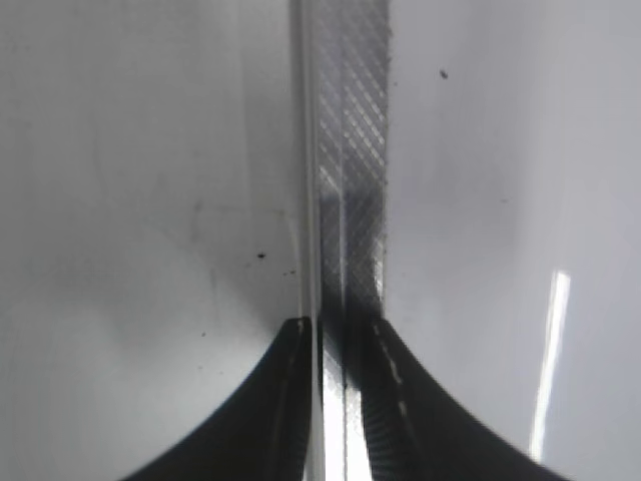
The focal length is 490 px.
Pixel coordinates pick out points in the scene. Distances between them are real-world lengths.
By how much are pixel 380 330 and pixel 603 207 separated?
0.06 meters

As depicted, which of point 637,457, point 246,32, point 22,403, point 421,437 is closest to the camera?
point 421,437

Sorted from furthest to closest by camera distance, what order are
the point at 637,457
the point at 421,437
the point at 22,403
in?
the point at 637,457 > the point at 22,403 > the point at 421,437

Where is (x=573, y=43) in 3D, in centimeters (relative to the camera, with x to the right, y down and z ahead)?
(5.3, -3.8, 10.4)

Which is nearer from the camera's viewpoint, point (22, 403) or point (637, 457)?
point (22, 403)

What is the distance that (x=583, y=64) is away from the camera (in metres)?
0.11

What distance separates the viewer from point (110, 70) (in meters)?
0.09

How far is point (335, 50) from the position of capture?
93mm

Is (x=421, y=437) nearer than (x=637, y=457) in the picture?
Yes

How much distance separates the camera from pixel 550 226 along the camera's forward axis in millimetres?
117

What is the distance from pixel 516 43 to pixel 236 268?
7.5 centimetres

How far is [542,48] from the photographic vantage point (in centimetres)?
10.3

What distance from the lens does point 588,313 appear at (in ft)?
0.42

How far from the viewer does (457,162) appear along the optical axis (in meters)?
0.11

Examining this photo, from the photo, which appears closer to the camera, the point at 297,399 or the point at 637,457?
the point at 297,399

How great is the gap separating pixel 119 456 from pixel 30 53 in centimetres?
9.7

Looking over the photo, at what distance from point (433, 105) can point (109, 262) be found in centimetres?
7.7

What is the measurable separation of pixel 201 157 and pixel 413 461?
68 mm

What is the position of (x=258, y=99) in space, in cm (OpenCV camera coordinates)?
(-1.2, -2.5, 9.8)

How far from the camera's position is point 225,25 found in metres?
0.09

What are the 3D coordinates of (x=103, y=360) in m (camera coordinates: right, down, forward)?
(-0.051, 0.032, 0.116)

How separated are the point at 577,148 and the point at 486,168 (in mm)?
22

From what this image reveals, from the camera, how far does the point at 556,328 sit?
0.13m
